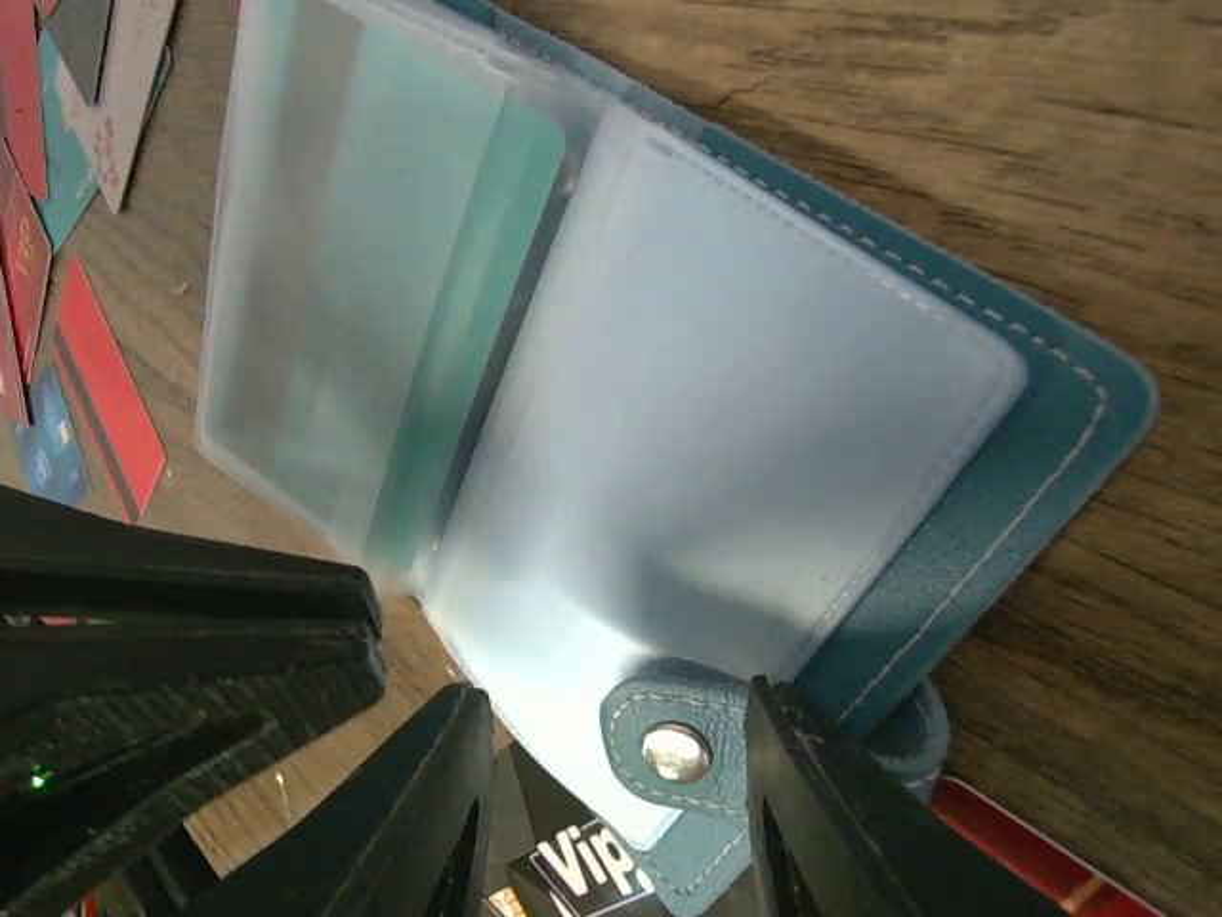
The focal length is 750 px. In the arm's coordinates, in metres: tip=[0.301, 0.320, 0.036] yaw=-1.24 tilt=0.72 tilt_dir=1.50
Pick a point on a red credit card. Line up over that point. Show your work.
Red credit card: at (100, 386)
Spot straight below the gripper: (666, 696)
Gap right in the picture ≈ -0.247 m
Gap up in the picture ≈ 0.030 m
Picture right, in the arm's axes = (cos(yaw), sin(yaw)) = (cos(-1.24), sin(-1.24)) = (0.325, -0.946)
Picture up, in the arm's axes = (-sin(yaw), cos(yaw)) = (0.946, 0.325)
Move = gap right · picture right + gap up · picture up = -0.247 · (0.325, -0.946) + 0.030 · (0.946, 0.325) = (-0.052, 0.243) m
New position = tip + move = (0.301, 0.320) + (-0.052, 0.243) = (0.249, 0.563) m
Distance to move = √((-0.052)² + 0.243²) = 0.249 m
Lined up to begin with (within 0.02 m)? 0.249 ≥ 0.02, so no
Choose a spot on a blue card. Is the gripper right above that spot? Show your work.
Blue card: at (48, 449)
Spot straight below the gripper: (666, 696)
Gap right in the picture ≈ -0.321 m
Gap up in the picture ≈ 0.000 m
Picture right, in the arm's axes = (cos(yaw), sin(yaw)) = (cos(-1.24), sin(-1.24)) = (0.325, -0.946)
Picture up, in the arm's axes = (-sin(yaw), cos(yaw)) = (0.946, 0.325)
Move = gap right · picture right + gap up · picture up = -0.321 · (0.325, -0.946) + 0.000 · (0.946, 0.325) = (-0.104, 0.304) m
New position = tip + move = (0.301, 0.320) + (-0.104, 0.304) = (0.197, 0.624) m
Distance to move = √((-0.104)² + 0.304²) = 0.321 m
Lined up (within 0.02 m)? 0.321 ≥ 0.02, so no
